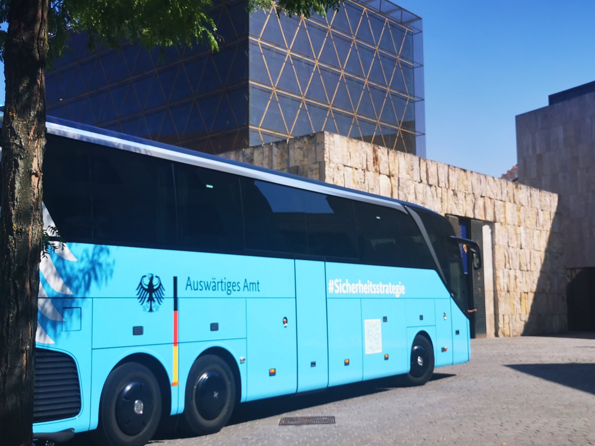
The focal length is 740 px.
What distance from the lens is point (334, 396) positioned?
13.7 metres

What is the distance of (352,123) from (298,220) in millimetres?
35495

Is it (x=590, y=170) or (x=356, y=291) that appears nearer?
(x=356, y=291)

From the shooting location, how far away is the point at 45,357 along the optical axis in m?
7.31

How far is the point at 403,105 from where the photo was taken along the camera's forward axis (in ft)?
166

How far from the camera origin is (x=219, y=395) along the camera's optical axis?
9616 millimetres

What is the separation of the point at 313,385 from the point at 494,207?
24.4 meters

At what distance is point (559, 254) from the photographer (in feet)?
131

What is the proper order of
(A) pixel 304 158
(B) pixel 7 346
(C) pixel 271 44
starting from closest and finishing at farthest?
(B) pixel 7 346 < (A) pixel 304 158 < (C) pixel 271 44

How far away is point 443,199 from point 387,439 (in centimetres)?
2228

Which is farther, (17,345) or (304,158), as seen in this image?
(304,158)

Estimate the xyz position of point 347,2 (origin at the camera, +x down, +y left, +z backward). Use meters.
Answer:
(-13.35, -3.00, -44.97)

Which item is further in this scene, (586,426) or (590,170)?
(590,170)

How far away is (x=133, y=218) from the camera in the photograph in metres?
8.47

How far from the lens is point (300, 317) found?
1144 centimetres

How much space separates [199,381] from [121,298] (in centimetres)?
171

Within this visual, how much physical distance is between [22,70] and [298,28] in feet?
126

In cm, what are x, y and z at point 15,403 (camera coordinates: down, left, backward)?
(136, 212, -545)

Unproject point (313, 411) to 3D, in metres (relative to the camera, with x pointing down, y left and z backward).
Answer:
(2.93, -0.24, -11.51)

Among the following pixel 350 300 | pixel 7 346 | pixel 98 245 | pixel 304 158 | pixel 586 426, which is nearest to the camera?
pixel 7 346

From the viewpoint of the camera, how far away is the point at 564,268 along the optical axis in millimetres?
40462

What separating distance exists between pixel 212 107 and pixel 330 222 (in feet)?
103

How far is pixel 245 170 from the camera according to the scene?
10.4m
